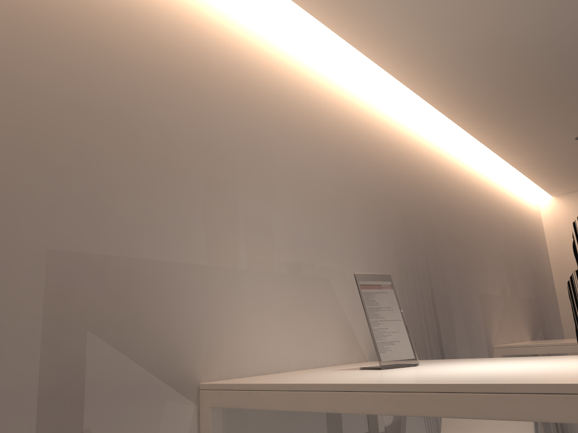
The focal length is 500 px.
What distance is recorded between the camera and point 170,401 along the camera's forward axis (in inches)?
56.8

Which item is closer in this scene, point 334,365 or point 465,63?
point 334,365

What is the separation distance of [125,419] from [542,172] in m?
4.47

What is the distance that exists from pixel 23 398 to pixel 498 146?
374 cm

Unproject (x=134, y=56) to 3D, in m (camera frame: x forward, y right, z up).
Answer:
(1.60, -0.49, 0.51)

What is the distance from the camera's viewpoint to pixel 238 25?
2053 mm

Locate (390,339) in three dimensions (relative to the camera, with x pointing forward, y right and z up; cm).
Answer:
(171, 35, -42)

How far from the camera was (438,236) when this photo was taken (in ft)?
10.6

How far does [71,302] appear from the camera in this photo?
128 centimetres

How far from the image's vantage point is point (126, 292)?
1.40 metres

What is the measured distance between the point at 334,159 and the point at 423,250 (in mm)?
953

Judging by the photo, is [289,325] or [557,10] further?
[557,10]

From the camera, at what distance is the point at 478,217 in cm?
391

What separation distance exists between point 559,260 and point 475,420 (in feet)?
12.8

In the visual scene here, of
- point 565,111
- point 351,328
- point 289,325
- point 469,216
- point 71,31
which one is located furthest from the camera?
point 469,216

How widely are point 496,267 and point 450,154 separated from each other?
1.03m

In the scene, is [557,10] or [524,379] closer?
[524,379]

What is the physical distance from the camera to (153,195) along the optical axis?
155 centimetres

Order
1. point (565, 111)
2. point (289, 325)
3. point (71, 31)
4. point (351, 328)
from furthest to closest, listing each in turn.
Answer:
1. point (565, 111)
2. point (351, 328)
3. point (289, 325)
4. point (71, 31)

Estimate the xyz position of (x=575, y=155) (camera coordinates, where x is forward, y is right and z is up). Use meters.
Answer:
(4.27, 2.44, 0.52)

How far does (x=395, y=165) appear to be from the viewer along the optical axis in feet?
9.64

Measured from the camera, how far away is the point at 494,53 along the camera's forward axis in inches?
104

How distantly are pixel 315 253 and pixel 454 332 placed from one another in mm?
1443
